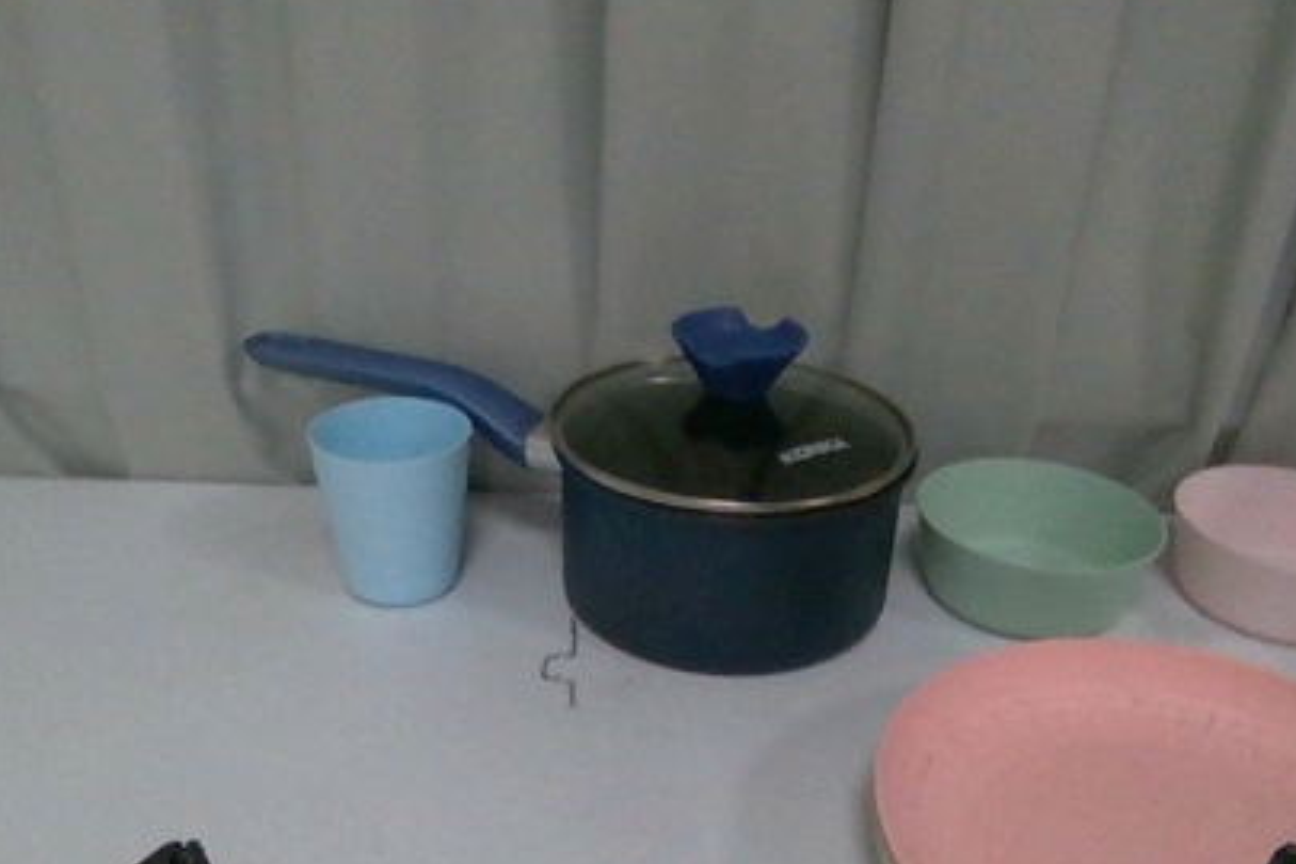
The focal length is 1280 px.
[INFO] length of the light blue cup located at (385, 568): 10.5 cm.
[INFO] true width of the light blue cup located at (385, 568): 6.4 cm.
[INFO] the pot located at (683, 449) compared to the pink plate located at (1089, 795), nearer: The pink plate.
